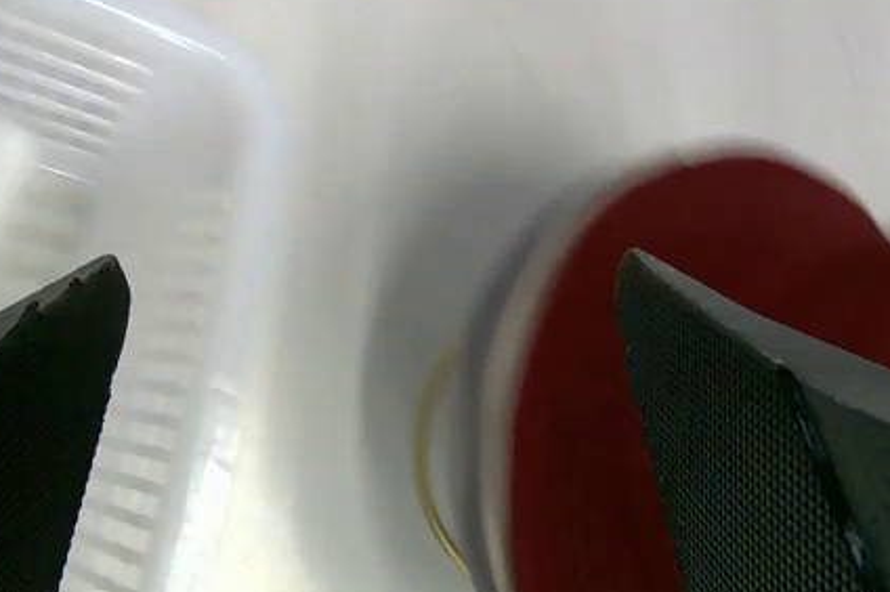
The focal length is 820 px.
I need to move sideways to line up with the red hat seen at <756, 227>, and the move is 0.17 m to the right.
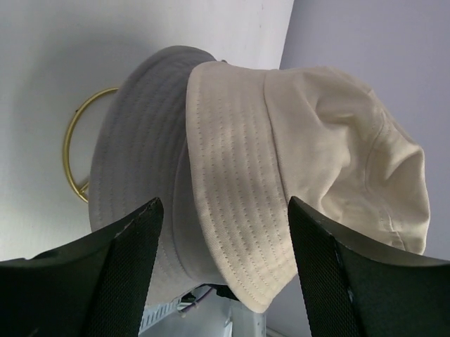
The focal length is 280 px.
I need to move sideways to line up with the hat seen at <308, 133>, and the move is 0.05 m to the right.
